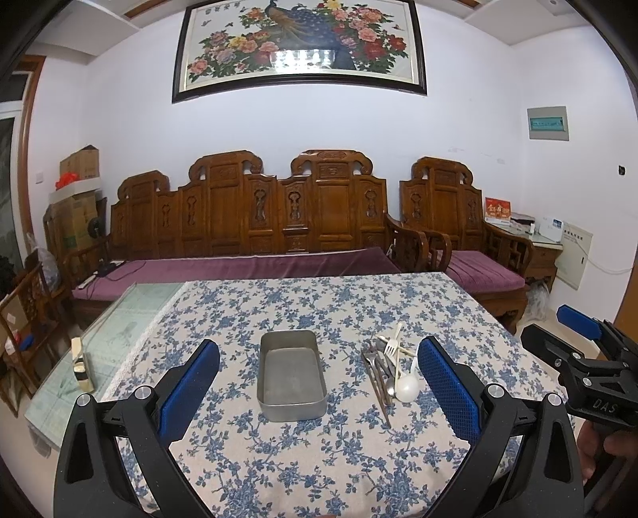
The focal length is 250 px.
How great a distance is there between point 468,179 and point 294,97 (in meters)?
1.362

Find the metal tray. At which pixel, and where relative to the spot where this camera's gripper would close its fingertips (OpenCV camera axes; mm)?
(292,375), offset (-54, 185, 354)

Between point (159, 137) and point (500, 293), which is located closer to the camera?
point (500, 293)

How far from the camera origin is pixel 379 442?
0.328 metres

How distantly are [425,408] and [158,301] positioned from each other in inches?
34.54

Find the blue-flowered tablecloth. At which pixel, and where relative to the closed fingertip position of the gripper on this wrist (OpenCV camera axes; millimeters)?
[319, 458], offset (2, 264, 176)

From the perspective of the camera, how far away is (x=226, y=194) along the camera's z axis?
4.790 feet

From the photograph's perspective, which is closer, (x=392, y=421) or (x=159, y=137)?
(x=392, y=421)

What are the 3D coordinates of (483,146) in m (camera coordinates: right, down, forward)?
(1.295, -0.976, 1.412)

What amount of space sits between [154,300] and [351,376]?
733 millimetres

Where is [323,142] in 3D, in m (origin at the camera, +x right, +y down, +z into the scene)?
(0.036, -0.827, 1.423)

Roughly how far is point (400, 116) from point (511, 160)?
1089 millimetres

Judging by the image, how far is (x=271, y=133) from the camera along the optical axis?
4.544 ft

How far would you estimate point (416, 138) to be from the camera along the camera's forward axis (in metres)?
1.416

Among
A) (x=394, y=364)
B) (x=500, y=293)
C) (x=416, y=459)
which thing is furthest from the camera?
(x=500, y=293)

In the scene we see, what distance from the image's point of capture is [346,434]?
0.351 m

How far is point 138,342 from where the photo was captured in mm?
534

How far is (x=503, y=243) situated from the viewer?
130.7 centimetres

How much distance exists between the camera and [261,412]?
392 mm
